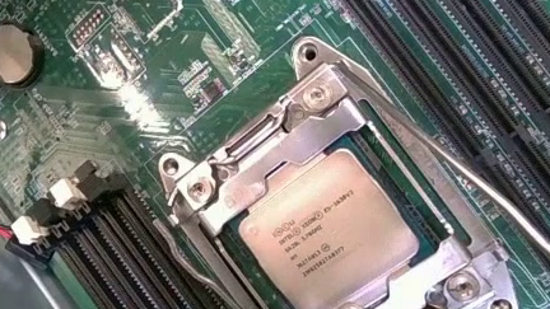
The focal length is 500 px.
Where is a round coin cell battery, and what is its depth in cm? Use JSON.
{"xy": [9, 54], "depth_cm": 17.3}
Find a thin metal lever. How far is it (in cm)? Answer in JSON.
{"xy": [521, 221], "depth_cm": 13.7}
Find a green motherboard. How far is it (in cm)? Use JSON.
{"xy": [130, 79], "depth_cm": 16.7}
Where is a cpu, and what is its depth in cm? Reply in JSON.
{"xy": [326, 237], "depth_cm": 15.0}
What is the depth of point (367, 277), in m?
0.149
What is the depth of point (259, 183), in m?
0.153
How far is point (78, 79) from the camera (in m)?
0.173
